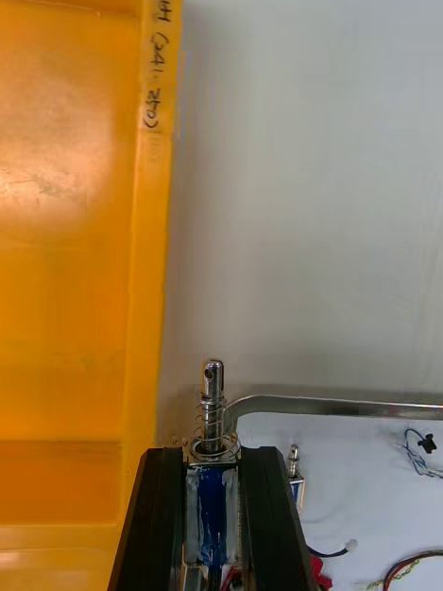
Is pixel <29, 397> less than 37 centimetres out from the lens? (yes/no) yes
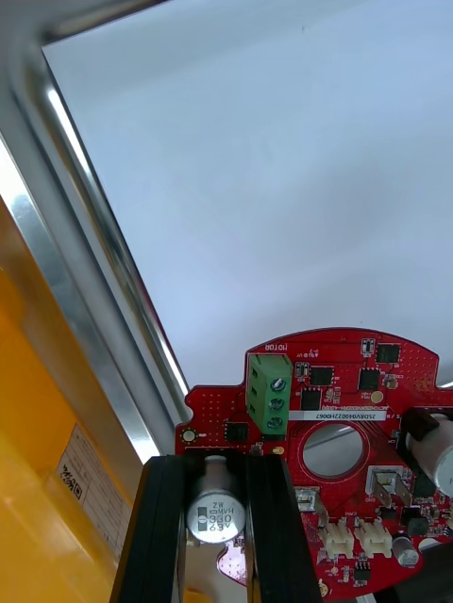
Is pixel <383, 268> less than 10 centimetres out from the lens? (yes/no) no
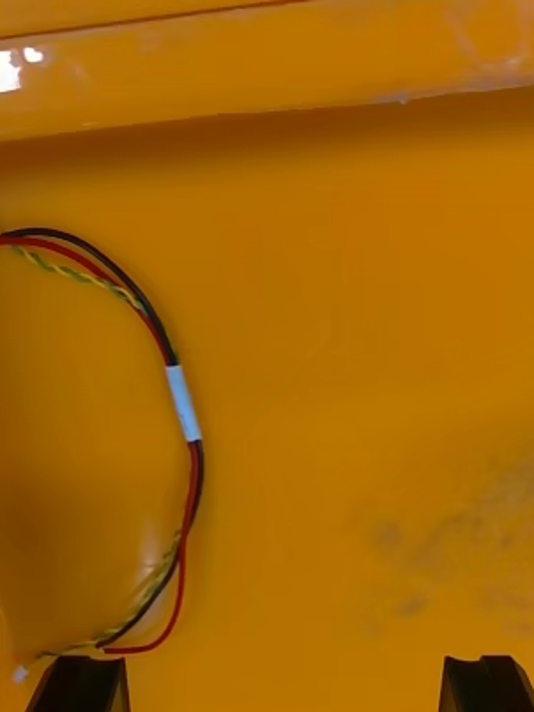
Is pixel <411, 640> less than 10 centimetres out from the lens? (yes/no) no
